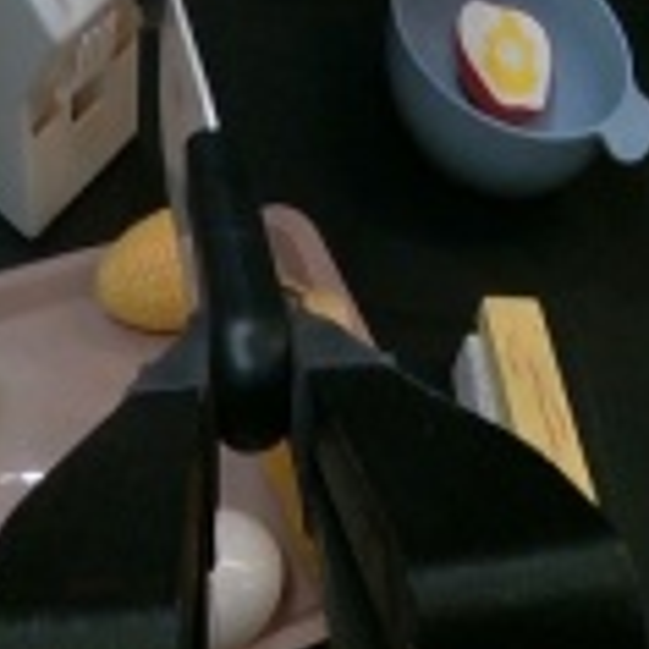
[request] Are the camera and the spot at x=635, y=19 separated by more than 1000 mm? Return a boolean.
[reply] false
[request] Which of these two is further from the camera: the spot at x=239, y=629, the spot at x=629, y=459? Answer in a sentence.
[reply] The spot at x=629, y=459, it's more distant.
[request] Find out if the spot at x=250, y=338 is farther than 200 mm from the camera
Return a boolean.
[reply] false
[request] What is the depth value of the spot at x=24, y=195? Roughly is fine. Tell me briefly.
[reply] 336 mm, roughly.
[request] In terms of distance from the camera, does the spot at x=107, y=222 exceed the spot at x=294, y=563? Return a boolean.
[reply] true
